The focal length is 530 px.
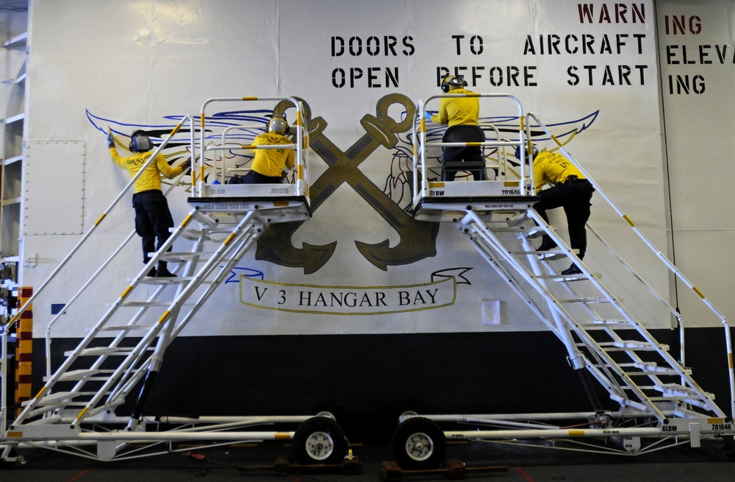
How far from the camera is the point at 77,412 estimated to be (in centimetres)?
693

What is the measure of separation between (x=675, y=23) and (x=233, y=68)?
266 inches

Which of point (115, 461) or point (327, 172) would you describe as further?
point (327, 172)

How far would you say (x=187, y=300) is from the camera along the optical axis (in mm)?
7355

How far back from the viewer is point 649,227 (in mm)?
7645

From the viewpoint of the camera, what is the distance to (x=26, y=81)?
774 centimetres

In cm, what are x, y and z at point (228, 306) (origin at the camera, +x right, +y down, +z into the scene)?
(-193, 91, 741)

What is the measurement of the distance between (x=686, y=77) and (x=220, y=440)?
8.33 m

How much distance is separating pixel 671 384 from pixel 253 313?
5441mm

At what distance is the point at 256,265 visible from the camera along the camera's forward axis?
7.46 meters

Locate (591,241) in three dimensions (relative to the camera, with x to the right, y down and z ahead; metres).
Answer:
(3.21, 0.01, 7.61)

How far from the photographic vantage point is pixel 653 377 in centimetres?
643

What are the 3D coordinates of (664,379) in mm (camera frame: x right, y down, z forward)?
(4163, 1935, 7430)

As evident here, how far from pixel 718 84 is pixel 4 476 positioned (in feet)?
35.5

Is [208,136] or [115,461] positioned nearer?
[115,461]

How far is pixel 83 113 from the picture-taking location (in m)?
7.62

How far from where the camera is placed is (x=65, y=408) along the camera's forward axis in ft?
23.5

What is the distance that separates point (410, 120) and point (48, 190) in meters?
5.23

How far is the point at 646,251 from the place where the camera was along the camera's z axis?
7.60 m

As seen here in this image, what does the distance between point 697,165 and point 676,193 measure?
549 millimetres
